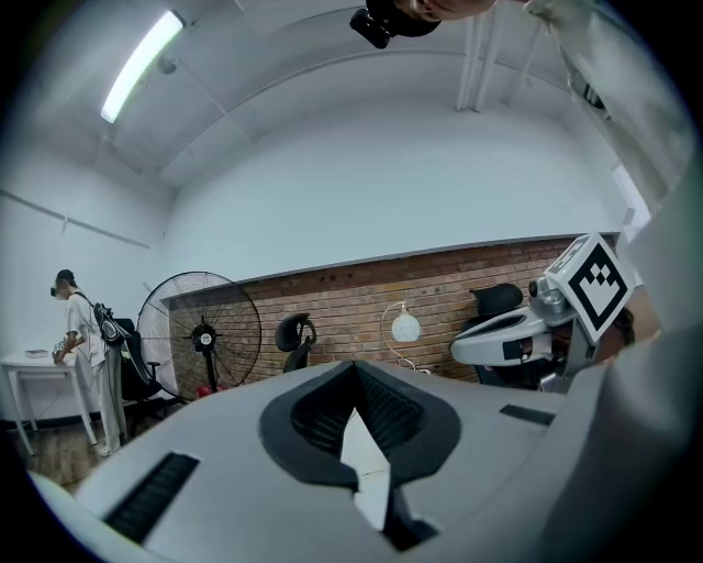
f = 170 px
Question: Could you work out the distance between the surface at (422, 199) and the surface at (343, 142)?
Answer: 0.818 metres

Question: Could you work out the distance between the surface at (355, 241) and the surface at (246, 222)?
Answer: 0.941 metres

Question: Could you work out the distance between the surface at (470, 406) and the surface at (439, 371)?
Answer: 1.088 metres

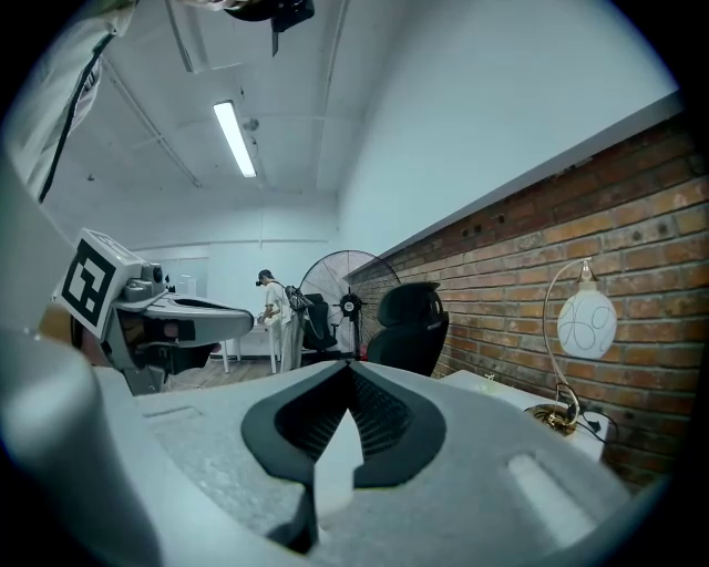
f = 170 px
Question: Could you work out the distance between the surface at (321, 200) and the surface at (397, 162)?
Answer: 2.349 metres

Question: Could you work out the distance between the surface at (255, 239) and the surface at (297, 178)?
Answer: 1.351 metres

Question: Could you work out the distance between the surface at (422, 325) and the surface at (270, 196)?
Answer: 3.406 metres

